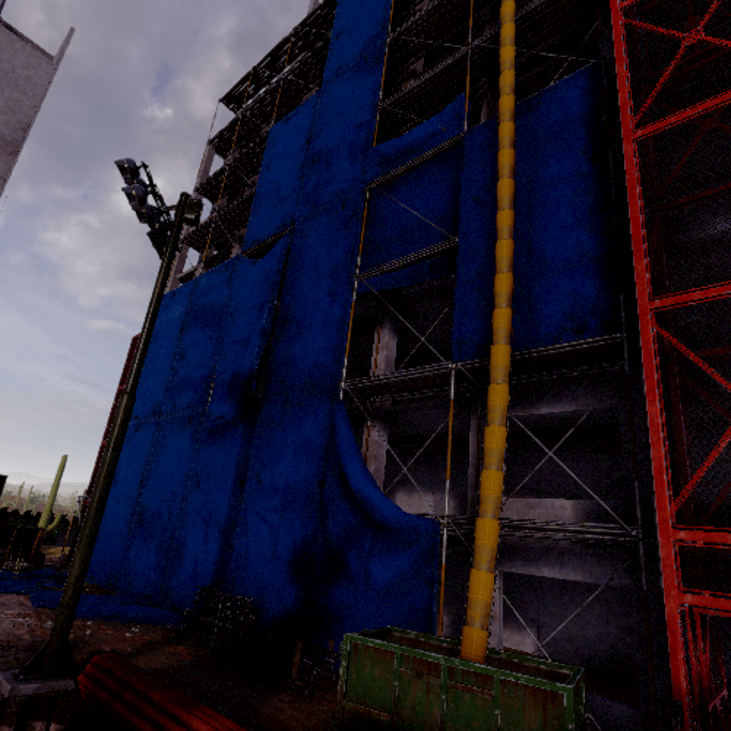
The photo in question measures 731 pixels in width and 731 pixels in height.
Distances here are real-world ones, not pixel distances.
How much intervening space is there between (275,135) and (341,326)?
1469cm

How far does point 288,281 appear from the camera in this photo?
755 inches

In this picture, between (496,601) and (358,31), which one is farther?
(358,31)

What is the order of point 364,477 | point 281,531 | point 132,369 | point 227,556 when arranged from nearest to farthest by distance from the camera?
1. point 132,369
2. point 364,477
3. point 281,531
4. point 227,556

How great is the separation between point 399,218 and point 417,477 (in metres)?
9.97

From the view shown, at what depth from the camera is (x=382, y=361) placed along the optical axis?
1663 centimetres

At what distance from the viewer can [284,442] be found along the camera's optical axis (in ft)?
51.7

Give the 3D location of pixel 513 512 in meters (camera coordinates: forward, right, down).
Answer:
(11.98, 3.77, 3.77)

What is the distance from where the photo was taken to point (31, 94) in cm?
3132

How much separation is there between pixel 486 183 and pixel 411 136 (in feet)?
14.6

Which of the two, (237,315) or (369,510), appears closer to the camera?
(369,510)

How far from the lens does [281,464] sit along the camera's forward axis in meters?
15.5

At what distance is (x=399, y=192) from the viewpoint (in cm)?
1725

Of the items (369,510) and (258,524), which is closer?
(369,510)

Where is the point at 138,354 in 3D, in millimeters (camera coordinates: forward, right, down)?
(10746, -5339, -248)

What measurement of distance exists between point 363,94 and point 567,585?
798 inches

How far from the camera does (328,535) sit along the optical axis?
515 inches

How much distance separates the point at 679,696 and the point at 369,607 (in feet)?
21.3

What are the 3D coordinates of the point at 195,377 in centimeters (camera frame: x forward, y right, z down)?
(2157, -801, 60)

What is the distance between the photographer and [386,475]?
19.9 metres

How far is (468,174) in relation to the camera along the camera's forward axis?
48.1 feet

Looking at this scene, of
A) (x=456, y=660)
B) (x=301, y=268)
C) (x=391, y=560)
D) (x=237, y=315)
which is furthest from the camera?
(x=237, y=315)

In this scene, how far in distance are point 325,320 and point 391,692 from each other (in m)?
11.7
